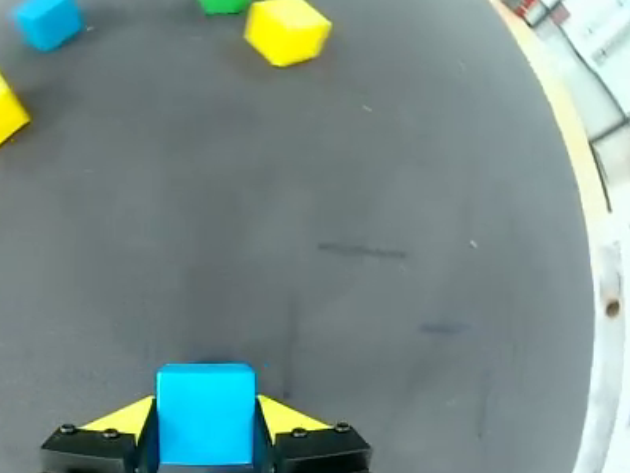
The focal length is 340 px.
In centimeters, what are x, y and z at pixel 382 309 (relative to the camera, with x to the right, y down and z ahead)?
(3.3, 3.3, 15.7)

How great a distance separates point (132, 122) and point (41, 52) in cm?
9.6

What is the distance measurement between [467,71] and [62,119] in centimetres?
30.3

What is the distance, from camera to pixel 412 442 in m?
0.146

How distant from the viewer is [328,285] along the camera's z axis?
0.150 metres

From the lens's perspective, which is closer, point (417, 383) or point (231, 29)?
point (417, 383)

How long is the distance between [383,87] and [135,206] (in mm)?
165

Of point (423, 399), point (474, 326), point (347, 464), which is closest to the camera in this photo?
point (347, 464)

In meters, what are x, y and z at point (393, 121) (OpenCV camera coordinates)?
(0.051, -0.070, 0.193)

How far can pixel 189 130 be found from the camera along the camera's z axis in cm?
14.8

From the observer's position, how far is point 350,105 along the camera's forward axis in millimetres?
185

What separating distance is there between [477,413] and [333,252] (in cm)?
13.3

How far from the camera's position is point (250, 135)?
0.158 m

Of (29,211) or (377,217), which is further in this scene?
(377,217)

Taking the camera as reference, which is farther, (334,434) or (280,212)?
(280,212)

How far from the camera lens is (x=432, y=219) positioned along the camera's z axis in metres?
0.183

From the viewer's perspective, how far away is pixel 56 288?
108 mm

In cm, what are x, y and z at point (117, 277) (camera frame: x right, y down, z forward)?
(-8.0, 1.6, 11.9)

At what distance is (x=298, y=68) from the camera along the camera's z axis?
182mm

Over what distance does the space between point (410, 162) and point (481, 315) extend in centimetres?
9.7

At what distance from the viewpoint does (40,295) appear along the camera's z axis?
104mm

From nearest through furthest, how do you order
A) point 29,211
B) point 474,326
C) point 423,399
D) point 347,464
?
point 347,464 < point 29,211 < point 423,399 < point 474,326

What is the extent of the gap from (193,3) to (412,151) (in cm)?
16.8
